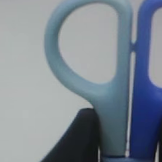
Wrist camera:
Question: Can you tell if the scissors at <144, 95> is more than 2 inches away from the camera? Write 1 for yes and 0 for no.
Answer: 1

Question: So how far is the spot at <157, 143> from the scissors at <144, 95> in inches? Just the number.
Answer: 0.7

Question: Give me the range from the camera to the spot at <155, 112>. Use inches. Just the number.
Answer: 4.5

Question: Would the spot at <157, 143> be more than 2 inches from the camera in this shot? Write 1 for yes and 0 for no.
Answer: 1

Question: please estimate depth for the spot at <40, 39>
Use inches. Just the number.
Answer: 23.4

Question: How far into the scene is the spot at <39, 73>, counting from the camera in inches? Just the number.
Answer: 19.3

